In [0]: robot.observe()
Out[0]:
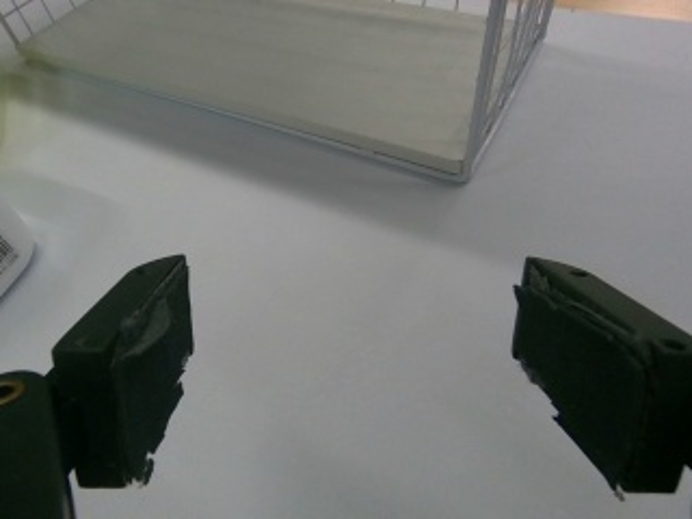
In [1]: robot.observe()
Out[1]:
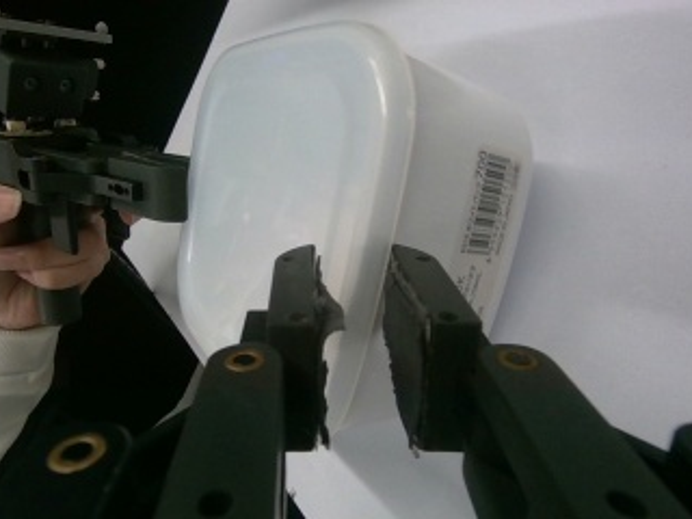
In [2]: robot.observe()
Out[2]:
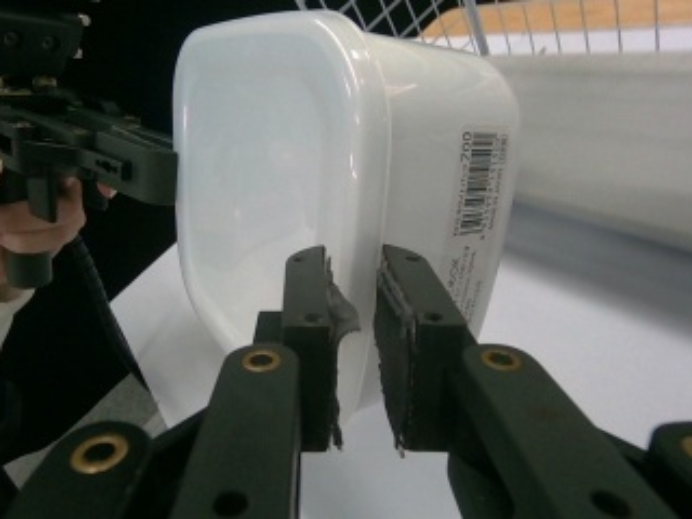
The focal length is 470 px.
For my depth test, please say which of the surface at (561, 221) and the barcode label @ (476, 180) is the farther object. surface at (561, 221)
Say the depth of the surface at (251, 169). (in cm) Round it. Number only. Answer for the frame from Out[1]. 17
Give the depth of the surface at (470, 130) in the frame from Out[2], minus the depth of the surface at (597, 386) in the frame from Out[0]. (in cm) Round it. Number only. 5
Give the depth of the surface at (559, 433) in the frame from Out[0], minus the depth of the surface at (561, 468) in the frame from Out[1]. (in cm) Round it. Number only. 13
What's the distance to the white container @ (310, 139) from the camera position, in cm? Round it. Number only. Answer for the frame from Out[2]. 12
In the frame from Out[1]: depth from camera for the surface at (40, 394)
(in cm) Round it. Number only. 33
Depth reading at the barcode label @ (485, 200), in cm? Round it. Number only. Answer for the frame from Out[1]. 14
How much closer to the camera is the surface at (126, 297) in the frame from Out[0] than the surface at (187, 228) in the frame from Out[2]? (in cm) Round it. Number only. 13
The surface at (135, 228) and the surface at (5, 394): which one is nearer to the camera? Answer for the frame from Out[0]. surface at (5, 394)
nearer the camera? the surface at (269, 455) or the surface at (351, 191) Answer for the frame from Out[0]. surface at (269, 455)
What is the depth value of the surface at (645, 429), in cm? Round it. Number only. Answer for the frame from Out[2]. 22
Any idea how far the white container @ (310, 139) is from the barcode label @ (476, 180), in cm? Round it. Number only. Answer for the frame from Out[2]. 5
